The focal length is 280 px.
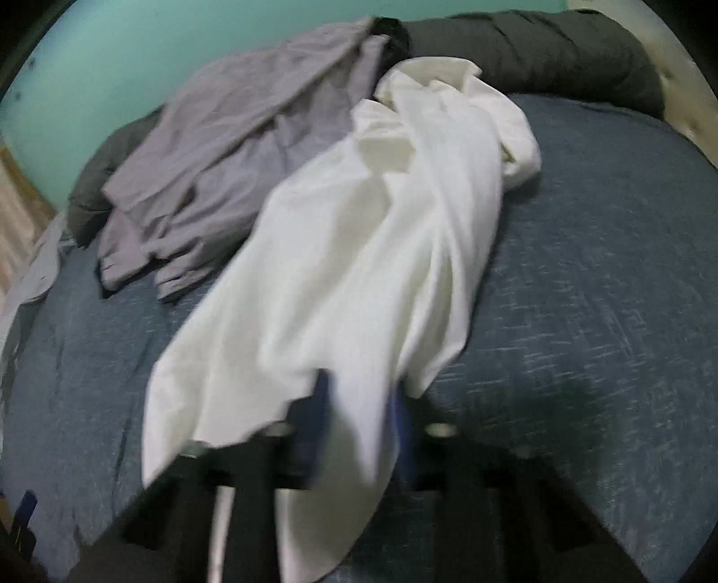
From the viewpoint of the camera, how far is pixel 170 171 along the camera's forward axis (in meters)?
0.25

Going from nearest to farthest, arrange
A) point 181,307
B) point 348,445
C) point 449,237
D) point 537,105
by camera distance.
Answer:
point 348,445, point 449,237, point 181,307, point 537,105

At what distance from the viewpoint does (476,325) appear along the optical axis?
0.478ft

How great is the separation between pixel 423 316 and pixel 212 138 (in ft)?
1.06

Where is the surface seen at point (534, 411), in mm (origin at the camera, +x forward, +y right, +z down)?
(109, 88, 52)

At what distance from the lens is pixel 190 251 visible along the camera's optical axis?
233 millimetres

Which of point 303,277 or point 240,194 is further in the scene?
point 240,194

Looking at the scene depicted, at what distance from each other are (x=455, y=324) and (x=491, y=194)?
8.6 centimetres

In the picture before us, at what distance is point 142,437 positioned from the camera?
0.497 feet

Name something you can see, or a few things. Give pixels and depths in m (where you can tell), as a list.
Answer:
- grey clothes (234, 135): 0.258 m
- white garment (382, 233)

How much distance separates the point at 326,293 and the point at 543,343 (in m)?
0.12

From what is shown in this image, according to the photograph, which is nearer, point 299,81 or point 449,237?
point 449,237

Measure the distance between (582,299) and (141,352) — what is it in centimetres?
35.9

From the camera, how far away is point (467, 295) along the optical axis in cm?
13.7

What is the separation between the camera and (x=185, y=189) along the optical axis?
0.24 meters

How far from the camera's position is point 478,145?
0.16m

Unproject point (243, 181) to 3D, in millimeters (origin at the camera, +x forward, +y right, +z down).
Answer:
(233, -110, -122)

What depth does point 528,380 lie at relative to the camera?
0.392 feet
